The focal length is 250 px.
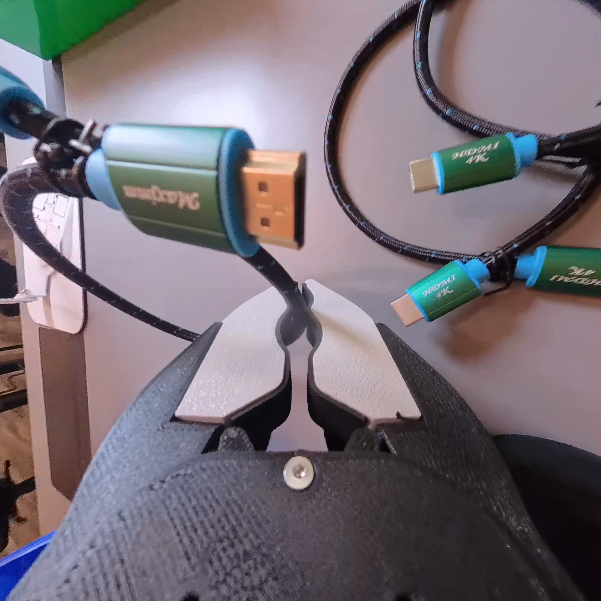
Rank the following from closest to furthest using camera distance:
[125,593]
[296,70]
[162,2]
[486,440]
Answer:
[125,593] < [486,440] < [296,70] < [162,2]

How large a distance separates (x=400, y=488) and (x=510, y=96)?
6.52 inches

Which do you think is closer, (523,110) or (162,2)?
(523,110)

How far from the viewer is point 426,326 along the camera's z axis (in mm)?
139

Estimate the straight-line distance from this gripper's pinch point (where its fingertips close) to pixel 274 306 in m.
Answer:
0.042

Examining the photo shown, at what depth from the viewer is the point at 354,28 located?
14.4 centimetres

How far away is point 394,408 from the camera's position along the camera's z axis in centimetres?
6.6

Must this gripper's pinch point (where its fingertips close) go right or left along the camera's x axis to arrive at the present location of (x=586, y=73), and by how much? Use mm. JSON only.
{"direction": "right", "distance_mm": 119}

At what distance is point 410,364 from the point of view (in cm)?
7.9

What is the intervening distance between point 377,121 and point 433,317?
0.113 metres

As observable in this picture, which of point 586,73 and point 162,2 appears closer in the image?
point 586,73

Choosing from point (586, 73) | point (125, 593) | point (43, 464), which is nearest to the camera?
point (125, 593)

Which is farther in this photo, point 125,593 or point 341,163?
point 341,163

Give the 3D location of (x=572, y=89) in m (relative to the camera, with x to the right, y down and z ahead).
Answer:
(0.115, -0.089, 0.106)

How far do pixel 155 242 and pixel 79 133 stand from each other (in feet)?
0.655

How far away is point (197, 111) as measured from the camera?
8.01 inches

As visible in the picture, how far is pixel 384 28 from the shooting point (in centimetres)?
13.2

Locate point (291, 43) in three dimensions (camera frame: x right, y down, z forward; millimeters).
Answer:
(-6, -166, 163)

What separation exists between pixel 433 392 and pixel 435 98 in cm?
13.0

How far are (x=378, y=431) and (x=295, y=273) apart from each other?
0.410ft

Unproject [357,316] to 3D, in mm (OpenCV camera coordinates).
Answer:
(22, 6, 99)

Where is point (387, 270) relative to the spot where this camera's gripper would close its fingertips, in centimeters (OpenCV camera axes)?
(5.0, -0.8, 0.2)

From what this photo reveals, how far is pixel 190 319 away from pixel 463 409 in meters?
0.212

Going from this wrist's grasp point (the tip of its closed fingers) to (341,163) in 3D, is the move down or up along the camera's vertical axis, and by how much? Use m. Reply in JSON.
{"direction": "up", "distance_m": 0.074}

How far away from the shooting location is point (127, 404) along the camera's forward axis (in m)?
0.282

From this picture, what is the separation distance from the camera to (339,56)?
149 millimetres

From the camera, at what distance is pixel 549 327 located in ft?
0.378
